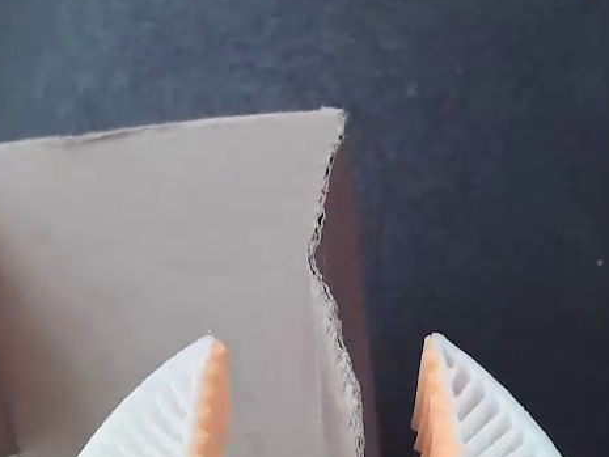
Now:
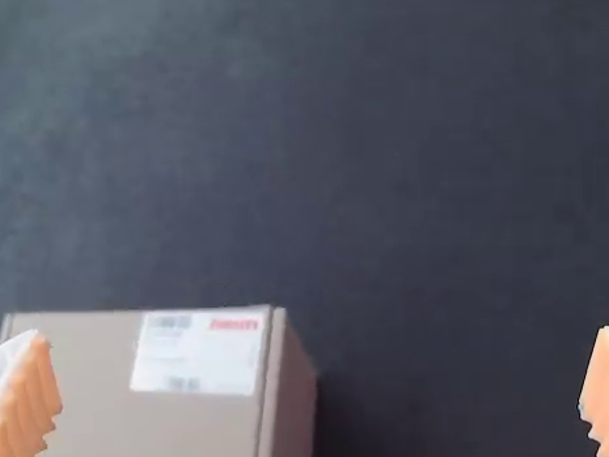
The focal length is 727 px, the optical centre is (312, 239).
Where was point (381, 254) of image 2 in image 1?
[591, 312]
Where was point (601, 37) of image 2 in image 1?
out of view
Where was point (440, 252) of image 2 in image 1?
out of view
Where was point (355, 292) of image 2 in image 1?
[550, 383]
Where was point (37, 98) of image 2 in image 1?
[63, 36]
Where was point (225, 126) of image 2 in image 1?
[323, 62]
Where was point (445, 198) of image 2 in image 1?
out of view
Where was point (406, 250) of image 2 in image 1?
out of view
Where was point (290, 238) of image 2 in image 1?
[442, 278]
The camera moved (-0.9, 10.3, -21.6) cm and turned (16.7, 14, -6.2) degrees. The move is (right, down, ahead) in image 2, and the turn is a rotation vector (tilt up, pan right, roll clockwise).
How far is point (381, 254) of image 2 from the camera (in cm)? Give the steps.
In image 1: (591, 312)
Lens distortion: too large to triangulate
Depth by eye ≈ 47.5 cm
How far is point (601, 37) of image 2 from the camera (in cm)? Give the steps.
In image 1: out of view, so can't triangulate
Depth by eye ≈ 54.6 cm
